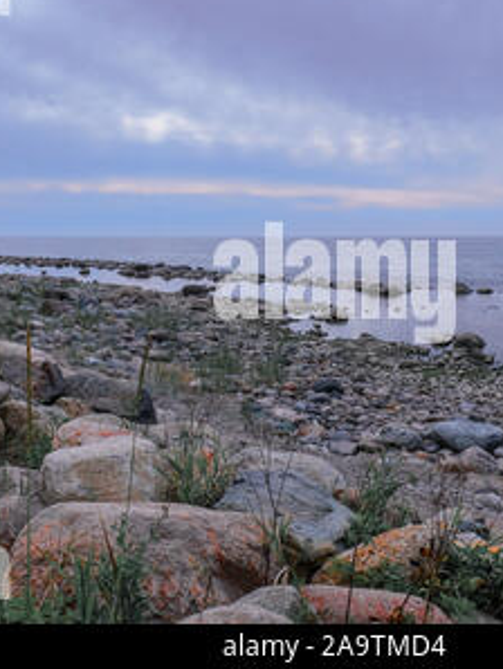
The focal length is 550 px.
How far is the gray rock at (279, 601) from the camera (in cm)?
231.6
